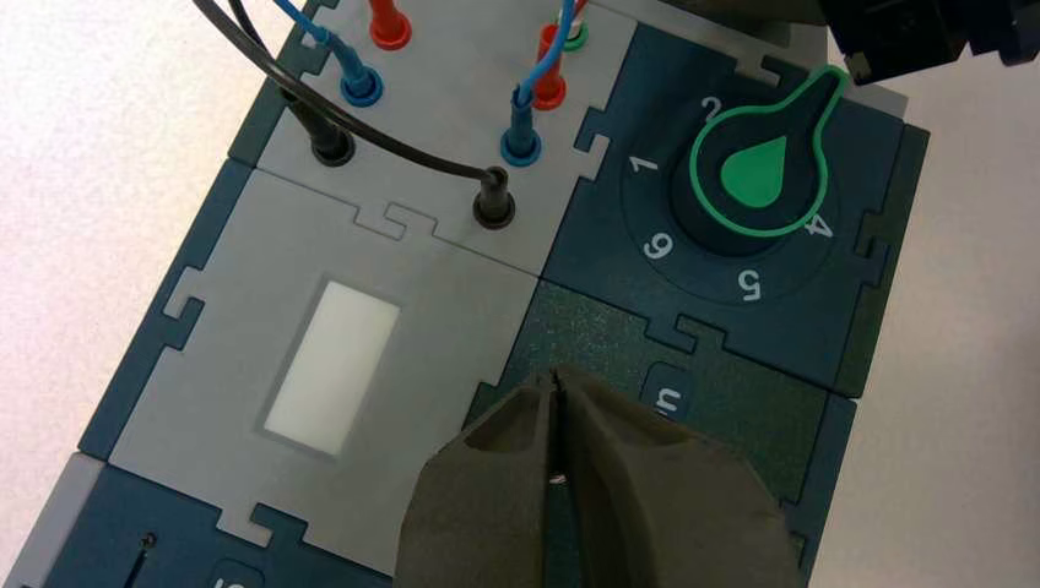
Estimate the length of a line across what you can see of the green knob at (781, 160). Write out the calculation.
Physical size ≈ 3.8 cm
Edge pixels: (758, 107), (808, 220)
Apparent size = √((808 - 758)² + (220 - 107)²) = 124 px
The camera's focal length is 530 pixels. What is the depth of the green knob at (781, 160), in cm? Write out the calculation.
Distance from the camera = focal length × physical size / apparent size = 530 × 3.8 / 124 = 16.2 cm
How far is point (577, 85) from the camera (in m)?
0.181
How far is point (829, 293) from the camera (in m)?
0.173
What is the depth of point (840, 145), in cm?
18.2
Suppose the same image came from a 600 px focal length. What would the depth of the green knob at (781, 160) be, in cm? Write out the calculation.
Distance from the camera = focal length × physical size / apparent size = 600 × 3.8 / 124 = 18.4 cm
